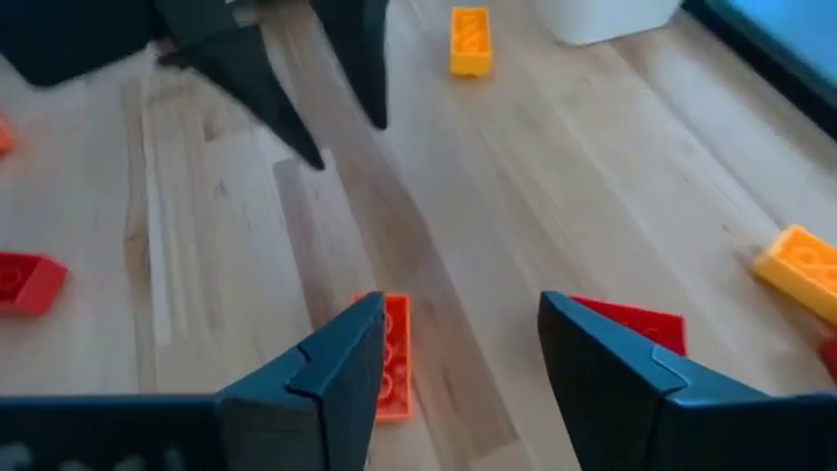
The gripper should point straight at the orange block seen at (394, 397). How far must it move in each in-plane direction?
Left by 1.1 inches, down by 3.7 inches
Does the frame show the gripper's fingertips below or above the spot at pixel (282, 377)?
Above
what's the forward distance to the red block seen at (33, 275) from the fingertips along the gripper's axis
4.8 inches
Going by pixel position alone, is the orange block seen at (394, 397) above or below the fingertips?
Below
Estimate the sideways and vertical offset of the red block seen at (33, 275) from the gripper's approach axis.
Left by 9.4 inches, down by 2.0 inches
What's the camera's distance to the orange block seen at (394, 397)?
8.4 inches
